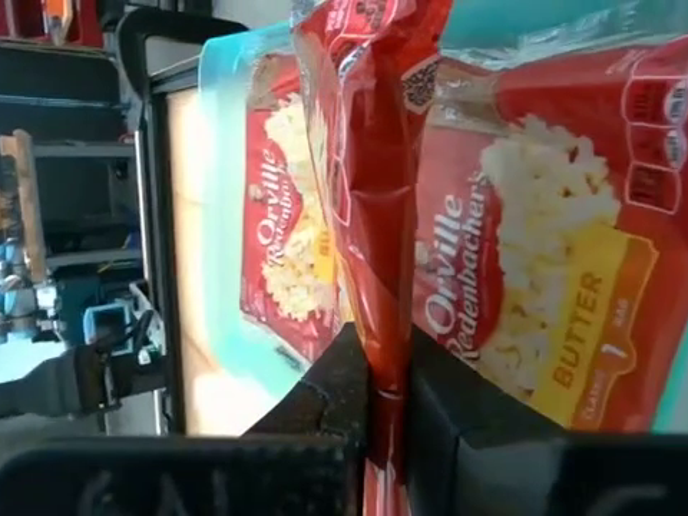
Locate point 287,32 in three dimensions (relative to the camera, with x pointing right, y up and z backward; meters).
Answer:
(-0.024, 0.096, -0.196)

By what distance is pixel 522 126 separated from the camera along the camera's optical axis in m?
0.119

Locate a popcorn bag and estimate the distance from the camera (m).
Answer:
[516, 273], 0.128 m

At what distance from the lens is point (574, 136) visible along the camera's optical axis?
0.356ft

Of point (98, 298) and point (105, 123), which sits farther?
point (105, 123)

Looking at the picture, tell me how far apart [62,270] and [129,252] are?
0.365 meters

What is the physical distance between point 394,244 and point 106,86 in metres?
4.502

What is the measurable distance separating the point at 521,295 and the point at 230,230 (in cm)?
18.9

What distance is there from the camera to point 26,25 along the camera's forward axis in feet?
11.019

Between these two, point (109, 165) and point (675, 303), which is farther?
point (109, 165)

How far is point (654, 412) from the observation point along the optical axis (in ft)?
0.344

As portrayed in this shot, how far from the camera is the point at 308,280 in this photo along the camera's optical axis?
0.230 metres

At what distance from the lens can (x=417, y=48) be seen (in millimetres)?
77

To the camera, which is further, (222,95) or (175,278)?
(175,278)

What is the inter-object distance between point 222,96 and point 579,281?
204mm

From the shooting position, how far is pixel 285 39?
0.655 ft

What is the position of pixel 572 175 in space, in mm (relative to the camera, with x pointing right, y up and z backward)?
(53, 19, -110)

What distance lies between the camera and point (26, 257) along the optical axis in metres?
2.345
